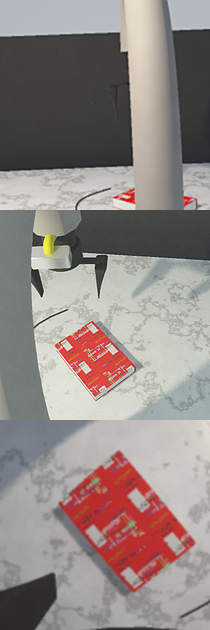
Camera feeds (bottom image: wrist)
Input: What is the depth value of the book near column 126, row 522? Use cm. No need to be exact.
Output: About 32 cm from the camera.
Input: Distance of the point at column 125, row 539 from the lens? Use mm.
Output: The depth is 328 mm.
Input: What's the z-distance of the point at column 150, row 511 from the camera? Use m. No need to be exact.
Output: The depth is 0.32 m.
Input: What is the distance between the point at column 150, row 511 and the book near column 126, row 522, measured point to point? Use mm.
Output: Roughly 37 mm.
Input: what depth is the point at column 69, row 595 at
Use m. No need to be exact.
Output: Roughly 0.38 m from the viewpoint.
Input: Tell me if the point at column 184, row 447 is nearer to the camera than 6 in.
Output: No.
